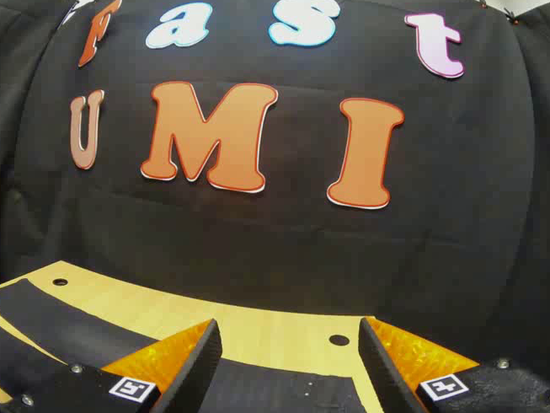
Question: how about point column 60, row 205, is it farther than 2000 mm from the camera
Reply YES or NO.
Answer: NO.

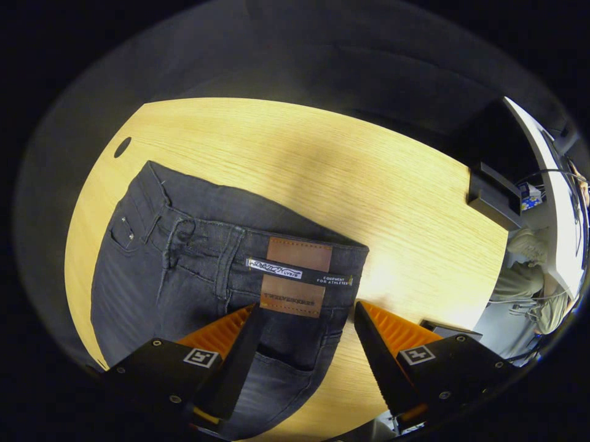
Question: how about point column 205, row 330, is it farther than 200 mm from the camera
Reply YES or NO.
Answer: NO.

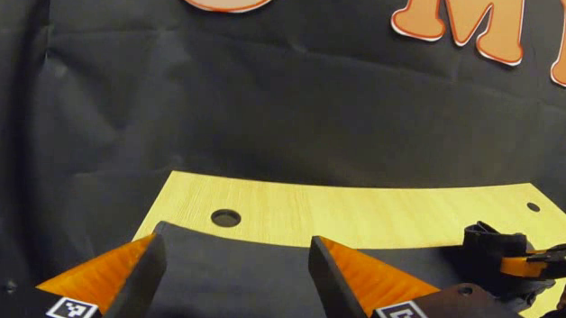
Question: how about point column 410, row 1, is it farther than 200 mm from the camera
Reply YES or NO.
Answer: YES.

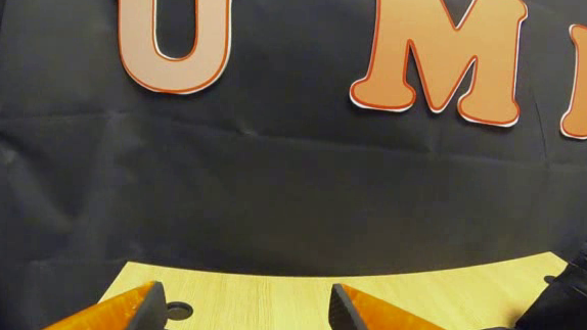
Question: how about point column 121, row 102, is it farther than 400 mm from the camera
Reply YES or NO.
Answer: YES.

